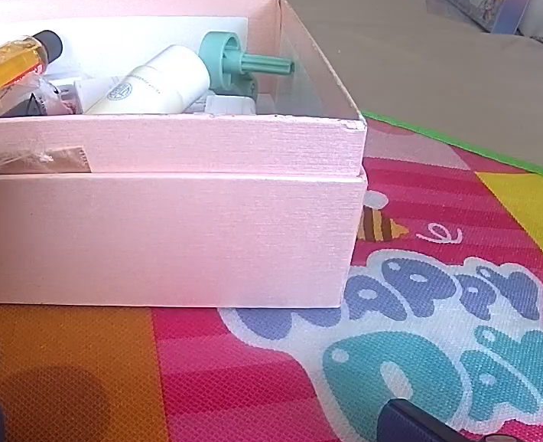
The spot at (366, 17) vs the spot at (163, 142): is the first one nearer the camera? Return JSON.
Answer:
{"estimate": false}
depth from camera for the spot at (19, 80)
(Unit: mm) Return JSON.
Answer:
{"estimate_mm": 272}
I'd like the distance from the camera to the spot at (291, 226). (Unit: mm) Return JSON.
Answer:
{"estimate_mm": 172}
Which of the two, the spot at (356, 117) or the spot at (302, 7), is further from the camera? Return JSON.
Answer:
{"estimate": "spot at (302, 7)"}
